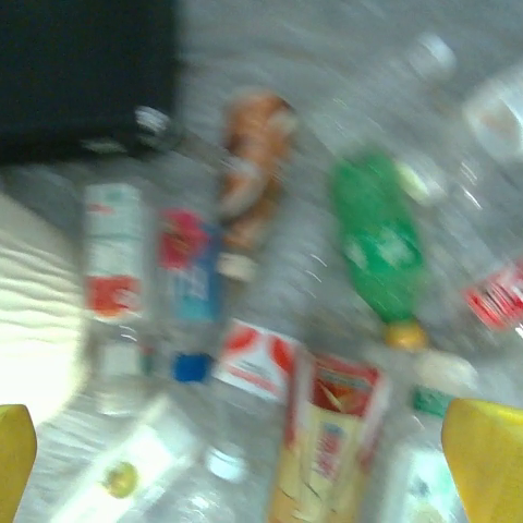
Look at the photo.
When the plastic bottles located at 184,274 is pulled away from the green bottle located at 381,244, which side of the plastic bottles located at 184,274 goes last, left or right?
=> right
Slicing the image top to bottom at a point between the green bottle located at 381,244 and the plastic bottles located at 184,274, would the green bottle located at 381,244 be in the right or left half?
=> right
